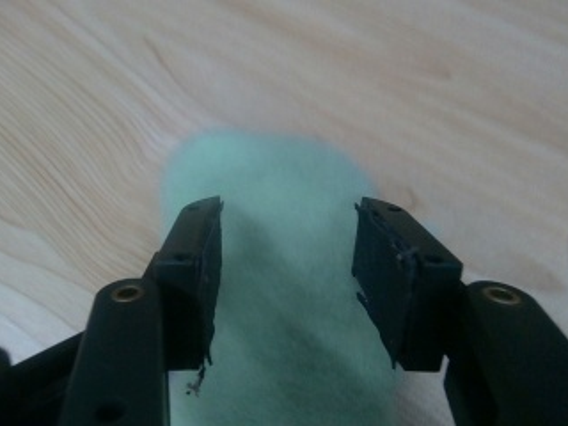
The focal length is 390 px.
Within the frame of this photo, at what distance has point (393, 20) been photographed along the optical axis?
0.183 metres

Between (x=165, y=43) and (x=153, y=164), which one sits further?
(x=165, y=43)

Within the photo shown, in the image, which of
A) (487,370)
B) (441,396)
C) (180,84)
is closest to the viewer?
(487,370)

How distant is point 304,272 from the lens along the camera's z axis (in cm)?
13.0

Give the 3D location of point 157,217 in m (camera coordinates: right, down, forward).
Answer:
(-0.046, 0.002, 0.136)

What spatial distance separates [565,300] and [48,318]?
16.6 centimetres

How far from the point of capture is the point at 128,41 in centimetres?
17.3

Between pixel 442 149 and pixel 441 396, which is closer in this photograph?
pixel 441 396

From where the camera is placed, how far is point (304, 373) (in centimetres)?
11.7

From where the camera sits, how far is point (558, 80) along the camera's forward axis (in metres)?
0.170

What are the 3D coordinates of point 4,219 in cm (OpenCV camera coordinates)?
(-10.3, 0.2, 13.4)

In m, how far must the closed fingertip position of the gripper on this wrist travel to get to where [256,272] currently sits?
0.023

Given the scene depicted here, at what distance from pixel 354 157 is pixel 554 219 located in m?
0.072

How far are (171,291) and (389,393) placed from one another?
0.083m

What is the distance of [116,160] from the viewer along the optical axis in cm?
14.6

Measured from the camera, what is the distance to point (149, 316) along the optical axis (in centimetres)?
5.3

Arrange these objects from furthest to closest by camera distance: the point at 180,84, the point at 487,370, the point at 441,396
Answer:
1. the point at 180,84
2. the point at 441,396
3. the point at 487,370

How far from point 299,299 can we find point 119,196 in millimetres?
76

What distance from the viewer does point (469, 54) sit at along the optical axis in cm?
17.5

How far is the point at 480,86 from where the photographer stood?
6.58 inches

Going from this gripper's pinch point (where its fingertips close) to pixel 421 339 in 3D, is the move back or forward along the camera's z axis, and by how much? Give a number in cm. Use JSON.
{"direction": "back", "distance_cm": 4.3}

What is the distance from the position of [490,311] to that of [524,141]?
0.400 feet

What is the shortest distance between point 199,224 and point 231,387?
0.201 feet

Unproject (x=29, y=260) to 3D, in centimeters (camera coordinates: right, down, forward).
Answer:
(-8.9, 1.7, 12.8)

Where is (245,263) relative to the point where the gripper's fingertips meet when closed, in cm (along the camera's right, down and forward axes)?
(-1.2, 1.1, 1.7)

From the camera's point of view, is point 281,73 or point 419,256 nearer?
point 419,256

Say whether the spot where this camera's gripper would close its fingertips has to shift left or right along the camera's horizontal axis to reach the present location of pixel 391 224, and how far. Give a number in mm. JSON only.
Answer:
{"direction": "right", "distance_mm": 23}
